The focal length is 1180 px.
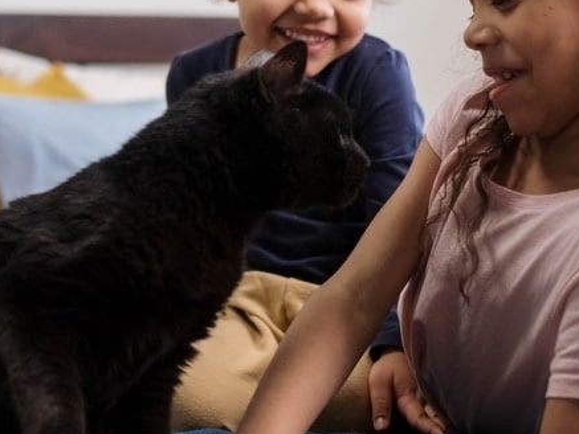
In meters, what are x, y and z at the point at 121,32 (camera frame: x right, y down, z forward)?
(-0.46, -0.51, 3.20)

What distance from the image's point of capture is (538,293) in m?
1.20

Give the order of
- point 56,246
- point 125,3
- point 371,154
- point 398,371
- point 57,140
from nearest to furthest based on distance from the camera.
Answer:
point 56,246 → point 398,371 → point 371,154 → point 57,140 → point 125,3

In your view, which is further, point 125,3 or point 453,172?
point 125,3

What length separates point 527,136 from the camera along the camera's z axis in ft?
4.26

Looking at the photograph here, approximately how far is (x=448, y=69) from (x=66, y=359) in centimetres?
263

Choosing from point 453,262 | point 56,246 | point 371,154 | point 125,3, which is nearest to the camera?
point 56,246

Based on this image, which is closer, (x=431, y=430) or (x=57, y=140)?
(x=431, y=430)

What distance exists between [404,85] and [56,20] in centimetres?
148

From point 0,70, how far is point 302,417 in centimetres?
205

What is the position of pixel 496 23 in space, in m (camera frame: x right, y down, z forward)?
(0.20, -0.19, 1.16)

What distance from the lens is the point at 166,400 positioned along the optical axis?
115 centimetres

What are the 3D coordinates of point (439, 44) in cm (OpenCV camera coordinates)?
(47, -55, 374)

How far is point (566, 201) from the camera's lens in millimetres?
1194

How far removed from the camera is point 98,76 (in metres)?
3.12

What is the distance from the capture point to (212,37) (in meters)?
3.32

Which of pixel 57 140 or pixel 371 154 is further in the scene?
pixel 57 140

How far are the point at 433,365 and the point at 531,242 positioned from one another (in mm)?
228

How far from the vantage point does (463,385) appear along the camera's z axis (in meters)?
1.34

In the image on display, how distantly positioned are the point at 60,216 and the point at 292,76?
0.27m

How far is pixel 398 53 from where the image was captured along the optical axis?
2.00m

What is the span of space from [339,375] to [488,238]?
22 cm

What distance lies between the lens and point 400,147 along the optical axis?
1841 mm
